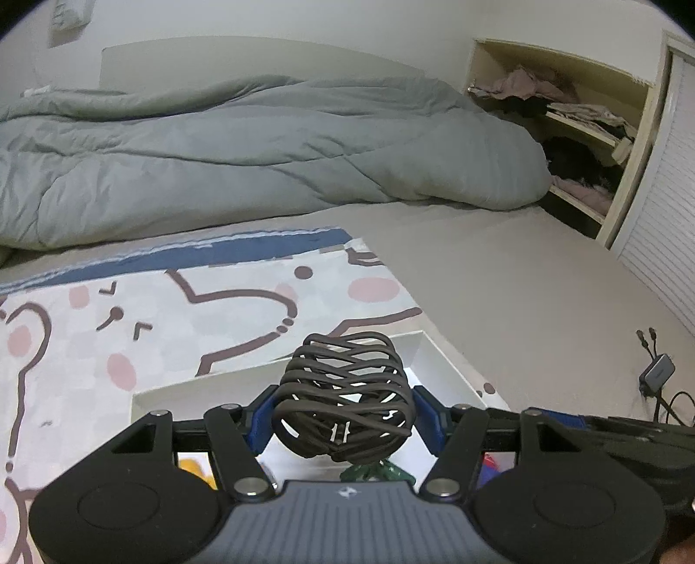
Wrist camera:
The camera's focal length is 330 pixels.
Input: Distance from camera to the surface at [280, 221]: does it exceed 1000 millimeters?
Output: nope
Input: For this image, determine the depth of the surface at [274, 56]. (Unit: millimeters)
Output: 761 millimeters
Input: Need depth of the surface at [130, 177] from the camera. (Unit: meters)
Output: 0.432 meters
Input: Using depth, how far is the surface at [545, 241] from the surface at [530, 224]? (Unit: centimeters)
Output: 10.8 centimeters
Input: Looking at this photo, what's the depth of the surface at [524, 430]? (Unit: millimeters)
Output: 82 millimeters
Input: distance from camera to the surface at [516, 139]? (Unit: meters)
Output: 0.829 meters
